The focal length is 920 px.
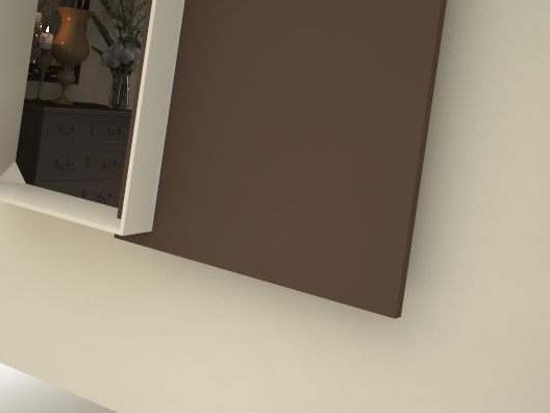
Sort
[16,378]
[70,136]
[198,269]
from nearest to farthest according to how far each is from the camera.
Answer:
[198,269] < [70,136] < [16,378]

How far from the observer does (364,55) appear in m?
2.51

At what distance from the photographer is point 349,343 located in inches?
107

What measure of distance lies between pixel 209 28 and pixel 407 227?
34.1 inches

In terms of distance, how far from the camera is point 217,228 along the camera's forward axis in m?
2.79

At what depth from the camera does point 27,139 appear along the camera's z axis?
4.70 metres

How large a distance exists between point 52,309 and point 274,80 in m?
1.26

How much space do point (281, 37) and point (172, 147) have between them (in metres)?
0.51

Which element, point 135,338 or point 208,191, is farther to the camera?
point 135,338

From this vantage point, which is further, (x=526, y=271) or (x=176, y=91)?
(x=176, y=91)

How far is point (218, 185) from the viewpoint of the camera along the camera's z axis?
110 inches

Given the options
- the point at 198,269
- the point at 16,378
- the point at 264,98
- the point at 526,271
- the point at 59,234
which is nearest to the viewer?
the point at 526,271

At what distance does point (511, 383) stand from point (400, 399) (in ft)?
1.07

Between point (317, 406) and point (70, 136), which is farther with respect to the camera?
point (70, 136)

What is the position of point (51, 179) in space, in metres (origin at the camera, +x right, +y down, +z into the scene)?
(-1.15, -0.14, 4.78)

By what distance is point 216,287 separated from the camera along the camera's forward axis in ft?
9.71

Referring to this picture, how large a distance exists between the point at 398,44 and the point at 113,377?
4.99 feet

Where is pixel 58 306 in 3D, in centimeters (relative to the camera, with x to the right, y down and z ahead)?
(-76, 34, 332)

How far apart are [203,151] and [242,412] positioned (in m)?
0.80

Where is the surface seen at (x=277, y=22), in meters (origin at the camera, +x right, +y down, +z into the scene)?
(0.01, -0.53, 2.65)

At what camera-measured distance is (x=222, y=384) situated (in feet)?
9.72

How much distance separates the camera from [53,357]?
3.34m

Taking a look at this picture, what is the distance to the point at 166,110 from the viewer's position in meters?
2.86
